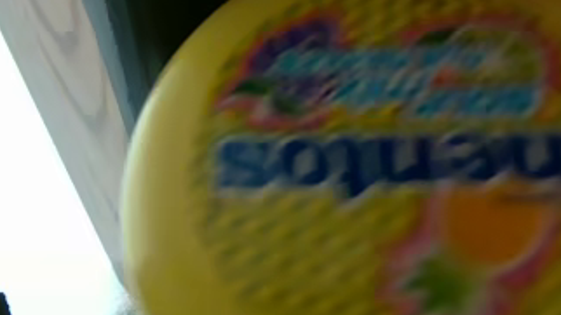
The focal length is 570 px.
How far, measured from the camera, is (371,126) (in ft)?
0.23

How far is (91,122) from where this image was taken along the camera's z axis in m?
0.40

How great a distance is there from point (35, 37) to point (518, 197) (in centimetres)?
35.7

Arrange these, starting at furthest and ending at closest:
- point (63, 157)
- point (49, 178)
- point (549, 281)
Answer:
point (49, 178)
point (63, 157)
point (549, 281)

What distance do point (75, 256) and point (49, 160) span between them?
0.603ft

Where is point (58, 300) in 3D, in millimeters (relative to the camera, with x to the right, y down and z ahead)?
(-293, 188, 750)

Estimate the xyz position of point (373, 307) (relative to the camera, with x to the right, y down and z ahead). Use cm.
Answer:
(1.0, 1.6, 6.4)

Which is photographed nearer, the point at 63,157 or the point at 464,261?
the point at 464,261

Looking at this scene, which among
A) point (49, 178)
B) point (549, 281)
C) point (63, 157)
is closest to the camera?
point (549, 281)

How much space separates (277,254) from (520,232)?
0.090 ft

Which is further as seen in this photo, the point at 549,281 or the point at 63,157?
the point at 63,157

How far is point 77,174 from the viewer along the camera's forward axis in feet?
1.82

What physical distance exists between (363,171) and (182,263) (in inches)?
0.94

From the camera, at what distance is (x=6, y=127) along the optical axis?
0.52m

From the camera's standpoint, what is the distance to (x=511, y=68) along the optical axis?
2.72 inches

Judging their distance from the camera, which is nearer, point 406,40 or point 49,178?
point 406,40

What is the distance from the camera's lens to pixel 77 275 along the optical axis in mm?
746

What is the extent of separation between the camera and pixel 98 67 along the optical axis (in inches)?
12.44

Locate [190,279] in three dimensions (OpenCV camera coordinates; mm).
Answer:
(-10, 14, 67)

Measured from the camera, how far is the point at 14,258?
2.095ft

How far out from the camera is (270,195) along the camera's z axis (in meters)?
0.07
